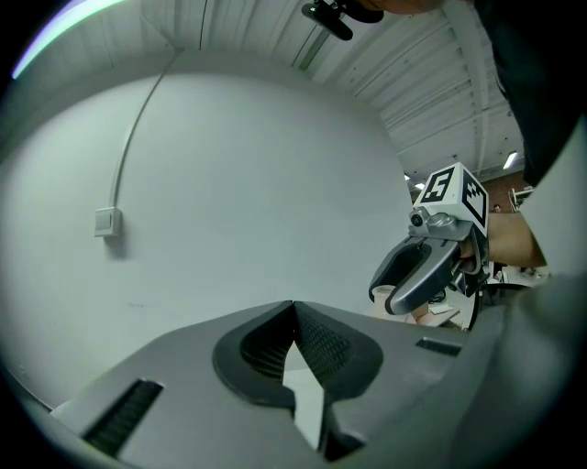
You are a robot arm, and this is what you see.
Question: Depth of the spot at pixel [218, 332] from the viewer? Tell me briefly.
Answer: Estimated at 5.8cm.

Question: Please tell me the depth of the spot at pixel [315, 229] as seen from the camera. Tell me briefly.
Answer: The camera is 56.5cm from the spot at pixel [315, 229].

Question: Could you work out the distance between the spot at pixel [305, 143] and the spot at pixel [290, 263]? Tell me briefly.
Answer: About 56.1cm apart.

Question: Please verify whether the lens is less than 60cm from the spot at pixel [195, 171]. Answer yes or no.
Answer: Yes

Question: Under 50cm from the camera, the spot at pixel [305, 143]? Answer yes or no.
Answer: No

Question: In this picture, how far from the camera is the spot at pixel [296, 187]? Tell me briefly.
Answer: Roughly 54.6cm.

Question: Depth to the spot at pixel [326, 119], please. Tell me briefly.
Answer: That's 69.1cm.

